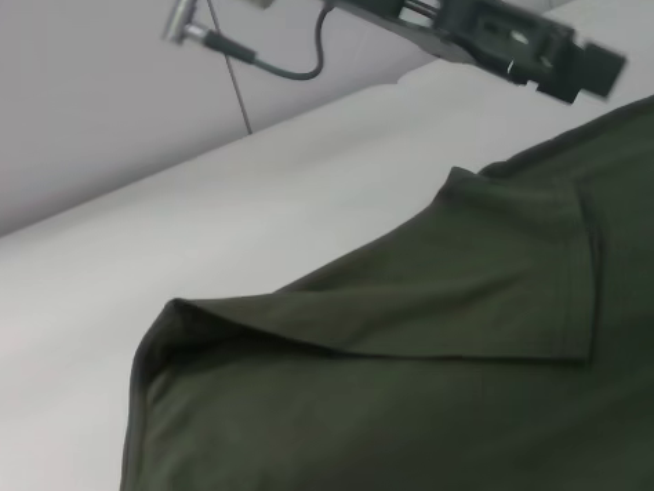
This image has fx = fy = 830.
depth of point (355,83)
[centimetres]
91.9 centimetres
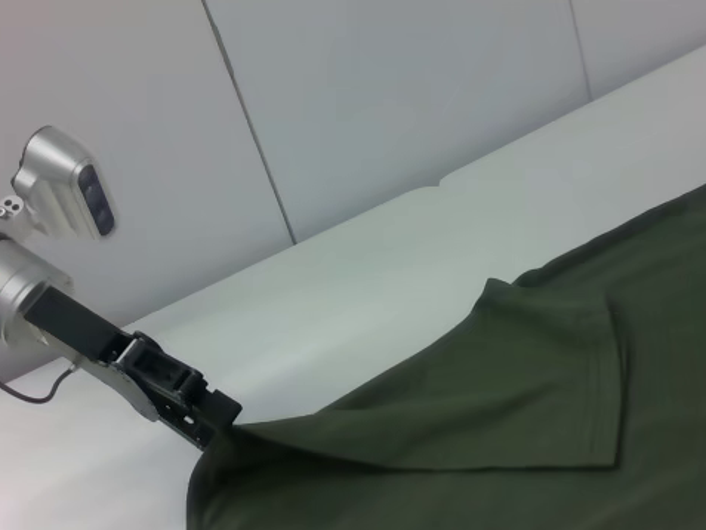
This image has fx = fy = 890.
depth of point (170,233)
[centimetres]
90.4 centimetres
